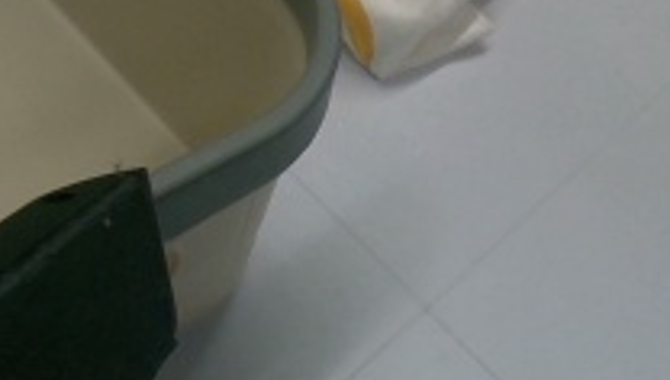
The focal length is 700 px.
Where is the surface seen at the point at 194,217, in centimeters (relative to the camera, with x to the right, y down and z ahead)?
(-2.2, 0.5, 12.1)

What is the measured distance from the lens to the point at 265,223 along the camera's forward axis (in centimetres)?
21.6

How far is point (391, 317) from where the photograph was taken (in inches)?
8.09

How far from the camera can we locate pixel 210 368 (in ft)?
0.617

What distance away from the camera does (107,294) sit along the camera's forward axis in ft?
0.259

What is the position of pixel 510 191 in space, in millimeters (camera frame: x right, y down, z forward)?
(61, 0, 241)

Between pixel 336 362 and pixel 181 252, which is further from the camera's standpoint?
pixel 336 362

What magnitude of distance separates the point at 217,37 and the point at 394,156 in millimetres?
81

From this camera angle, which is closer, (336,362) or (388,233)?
(336,362)

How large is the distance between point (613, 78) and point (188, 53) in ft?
0.587

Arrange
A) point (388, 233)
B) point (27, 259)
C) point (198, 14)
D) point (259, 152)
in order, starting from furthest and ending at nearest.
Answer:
1. point (388, 233)
2. point (198, 14)
3. point (259, 152)
4. point (27, 259)

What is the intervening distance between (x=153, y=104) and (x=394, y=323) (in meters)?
0.096

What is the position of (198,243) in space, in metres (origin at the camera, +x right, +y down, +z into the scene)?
(-0.026, 0.011, 0.143)

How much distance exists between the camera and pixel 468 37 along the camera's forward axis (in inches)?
10.52

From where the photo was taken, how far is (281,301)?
20.2cm

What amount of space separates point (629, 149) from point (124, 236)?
230mm

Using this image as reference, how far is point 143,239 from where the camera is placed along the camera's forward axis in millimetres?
85

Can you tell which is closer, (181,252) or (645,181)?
(181,252)

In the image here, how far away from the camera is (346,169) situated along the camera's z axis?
9.16 inches

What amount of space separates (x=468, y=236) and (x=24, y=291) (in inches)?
6.87

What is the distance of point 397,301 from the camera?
209 mm

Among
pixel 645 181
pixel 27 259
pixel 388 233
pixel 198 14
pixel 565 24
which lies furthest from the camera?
pixel 565 24

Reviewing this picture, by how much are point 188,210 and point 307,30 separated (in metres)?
0.047
